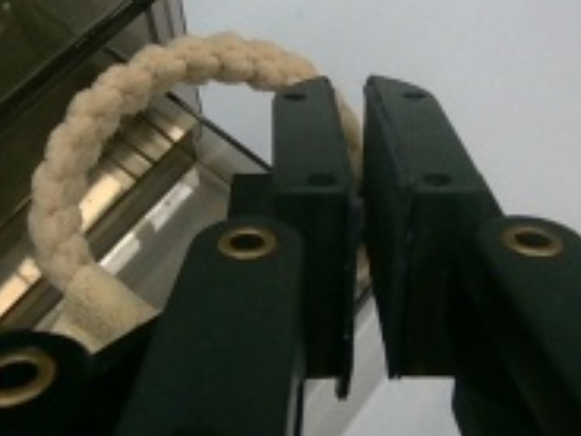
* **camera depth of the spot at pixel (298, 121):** 10 cm
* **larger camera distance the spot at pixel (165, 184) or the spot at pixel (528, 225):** The spot at pixel (165, 184)
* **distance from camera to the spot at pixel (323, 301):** 9 cm
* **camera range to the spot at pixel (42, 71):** 14 cm
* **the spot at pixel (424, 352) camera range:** 9 cm
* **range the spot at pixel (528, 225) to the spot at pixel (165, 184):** 14 cm
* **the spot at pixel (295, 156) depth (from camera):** 9 cm
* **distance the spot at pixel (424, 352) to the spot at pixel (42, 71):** 9 cm
